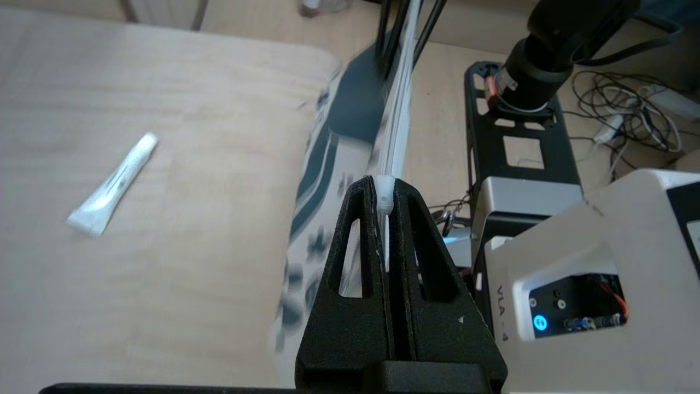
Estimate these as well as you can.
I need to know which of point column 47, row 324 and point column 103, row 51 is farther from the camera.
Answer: Point column 103, row 51
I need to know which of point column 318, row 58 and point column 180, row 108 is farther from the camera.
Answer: Point column 318, row 58
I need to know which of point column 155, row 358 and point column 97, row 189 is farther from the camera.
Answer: Point column 97, row 189
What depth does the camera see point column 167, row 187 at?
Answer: Approx. 24.6 cm
